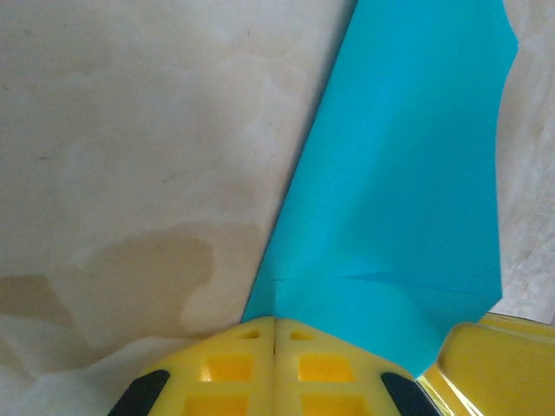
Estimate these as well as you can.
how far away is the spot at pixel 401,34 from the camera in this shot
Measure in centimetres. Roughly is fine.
About 9 centimetres.
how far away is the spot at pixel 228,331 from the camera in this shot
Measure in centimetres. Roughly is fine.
About 8 centimetres.
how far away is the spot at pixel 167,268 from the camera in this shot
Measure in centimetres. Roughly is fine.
About 7 centimetres.
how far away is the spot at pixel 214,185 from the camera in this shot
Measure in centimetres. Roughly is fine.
About 7 centimetres.
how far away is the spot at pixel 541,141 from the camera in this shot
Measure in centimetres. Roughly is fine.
About 19 centimetres.
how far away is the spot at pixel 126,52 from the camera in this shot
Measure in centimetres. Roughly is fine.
About 5 centimetres.
